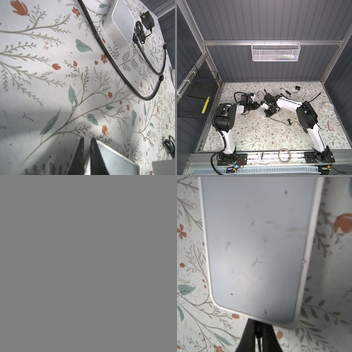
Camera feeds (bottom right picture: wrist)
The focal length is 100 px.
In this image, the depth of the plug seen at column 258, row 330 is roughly 7.6 cm.
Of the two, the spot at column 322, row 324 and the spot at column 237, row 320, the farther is the spot at column 237, row 320.
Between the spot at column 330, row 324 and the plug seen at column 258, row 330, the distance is 5.8 cm.
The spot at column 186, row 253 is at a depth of 10.4 cm.
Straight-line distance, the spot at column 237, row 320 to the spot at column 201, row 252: 7.9 cm.
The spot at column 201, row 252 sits 9.8 cm from the camera.
